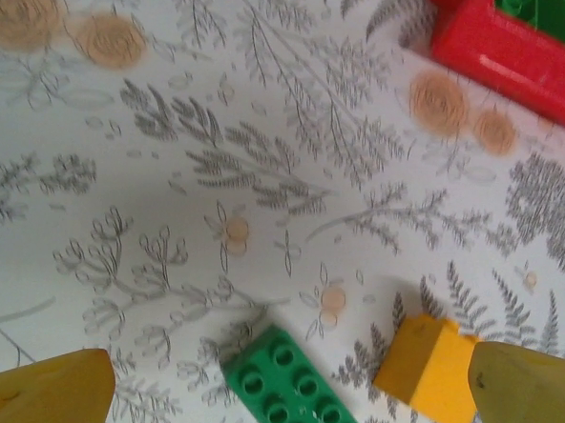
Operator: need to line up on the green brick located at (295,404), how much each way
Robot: right by 3 millimeters and down by 62 millimeters
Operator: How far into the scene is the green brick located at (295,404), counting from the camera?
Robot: 155 millimeters
